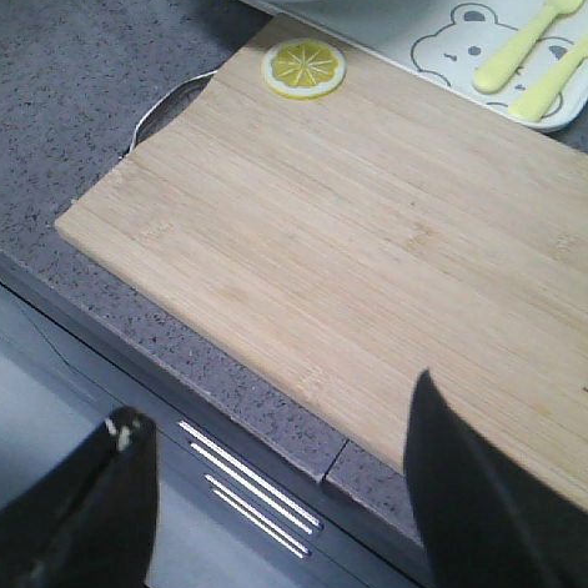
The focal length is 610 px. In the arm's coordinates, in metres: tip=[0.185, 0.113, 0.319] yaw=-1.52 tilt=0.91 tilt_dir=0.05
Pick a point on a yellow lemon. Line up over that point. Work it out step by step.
Yellow lemon: at (302, 69)
Going straight down, the gripper lands at: (281, 573)
Gap right in the image ≈ 0.023 m
Gap up in the image ≈ 0.317 m
Image right, in the arm's axes = (cos(yaw), sin(yaw)) = (cos(-1.52), sin(-1.52)) = (0.051, -0.999)
Image up, in the arm's axes = (-sin(yaw), cos(yaw)) = (0.999, 0.051)
Move = gap right × image right + gap up × image up = 0.023 × (0.051, -0.999) + 0.317 × (0.999, 0.051) = (0.318, -0.007) m
Target = tip + move = (0.185, 0.113) + (0.318, -0.007) = (0.503, 0.106) m
Distance to move = √(0.318² + (-0.007)²) = 0.318 m
Lined up already (within 0.02 m)? 0.318 ≥ 0.02, so no
